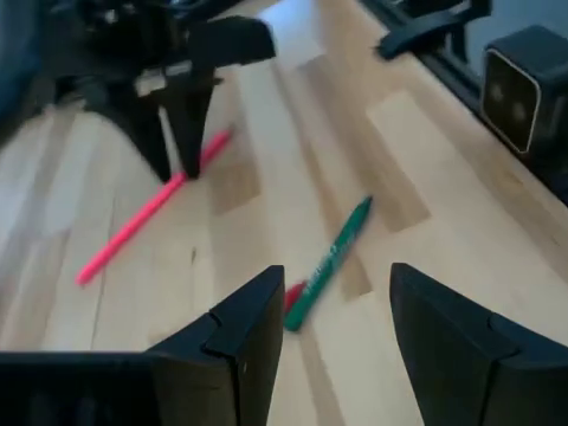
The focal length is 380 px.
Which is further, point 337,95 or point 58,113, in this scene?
point 58,113

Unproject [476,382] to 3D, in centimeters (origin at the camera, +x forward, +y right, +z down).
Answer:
(6.0, 3.1, 2.8)

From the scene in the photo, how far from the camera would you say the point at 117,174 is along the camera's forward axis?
0.370m

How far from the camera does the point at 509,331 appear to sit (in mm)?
64

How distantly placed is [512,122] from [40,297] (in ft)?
1.116

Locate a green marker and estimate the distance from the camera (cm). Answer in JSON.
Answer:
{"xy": [331, 258], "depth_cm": 20.9}

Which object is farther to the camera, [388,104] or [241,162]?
[241,162]

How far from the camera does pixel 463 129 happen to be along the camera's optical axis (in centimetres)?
22.7

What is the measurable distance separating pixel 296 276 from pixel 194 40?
0.161 m

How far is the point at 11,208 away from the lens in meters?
0.420

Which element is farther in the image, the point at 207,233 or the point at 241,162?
the point at 241,162

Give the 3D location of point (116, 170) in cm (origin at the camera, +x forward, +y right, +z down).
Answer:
(37.5, -16.0, -4.0)

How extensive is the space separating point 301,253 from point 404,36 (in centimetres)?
19.9

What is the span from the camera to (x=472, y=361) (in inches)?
2.41

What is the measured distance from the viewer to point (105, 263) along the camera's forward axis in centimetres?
29.3

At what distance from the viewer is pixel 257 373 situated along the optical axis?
0.238 feet

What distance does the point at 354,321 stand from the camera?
0.600ft

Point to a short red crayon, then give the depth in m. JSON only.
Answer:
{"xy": [295, 294], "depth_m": 0.206}
